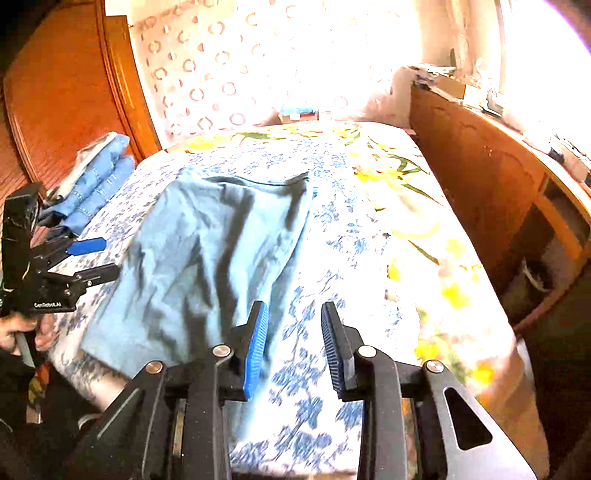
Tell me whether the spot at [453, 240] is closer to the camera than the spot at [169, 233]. No.
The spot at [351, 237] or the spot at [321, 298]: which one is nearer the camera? The spot at [321, 298] is the nearer one.
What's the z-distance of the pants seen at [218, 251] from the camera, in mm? I'd estimate 227 mm.
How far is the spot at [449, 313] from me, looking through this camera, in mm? The camera is 430 mm from the spot at [449, 313].
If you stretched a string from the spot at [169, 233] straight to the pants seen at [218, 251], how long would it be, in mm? The distance is about 81 mm.
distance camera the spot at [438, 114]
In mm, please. Around 1234 mm.
